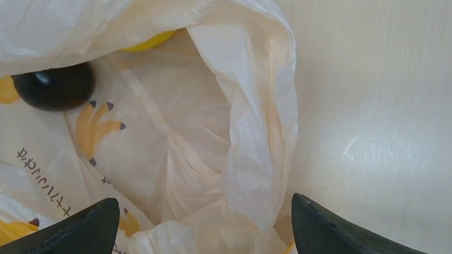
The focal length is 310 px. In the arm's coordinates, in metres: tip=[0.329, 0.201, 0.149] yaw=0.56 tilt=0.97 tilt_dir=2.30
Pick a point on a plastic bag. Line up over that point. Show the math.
Plastic bag: at (184, 134)
Spot straight below the gripper: (226, 199)
Error right in the image ≈ -0.051 m
Error up in the image ≈ 0.056 m
Image right, in the arm's axes = (cos(yaw), sin(yaw)) = (cos(0.56), sin(0.56)) = (0.847, 0.531)
Image up, in the arm's axes = (-sin(yaw), cos(yaw)) = (-0.531, 0.847)
Move = error right × image right + error up × image up = -0.051 × (0.847, 0.531) + 0.056 × (-0.531, 0.847) = (-0.073, 0.020) m
Goal = tip + move = (0.329, 0.201) + (-0.073, 0.020) = (0.256, 0.221) m
Length of the move = √((-0.073)² + 0.020²) = 0.076 m
Already lined up (within 0.02 m)? 0.076 ≥ 0.02, so no
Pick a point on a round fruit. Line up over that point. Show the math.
Round fruit: at (58, 90)
Spot straight below the gripper: (226, 199)
Error right in the image ≈ -0.158 m
Error up in the image ≈ 0.097 m
Image right, in the arm's axes = (cos(yaw), sin(yaw)) = (cos(0.56), sin(0.56)) = (0.847, 0.531)
Image up, in the arm's axes = (-sin(yaw), cos(yaw)) = (-0.531, 0.847)
Move = error right × image right + error up × image up = -0.158 × (0.847, 0.531) + 0.097 × (-0.531, 0.847) = (-0.185, -0.002) m
Goal = tip + move = (0.329, 0.201) + (-0.185, -0.002) = (0.144, 0.199) m
Length of the move = √((-0.185)² + (-0.002)²) = 0.185 m
Already lined up (within 0.02 m)? 0.185 ≥ 0.02, so no
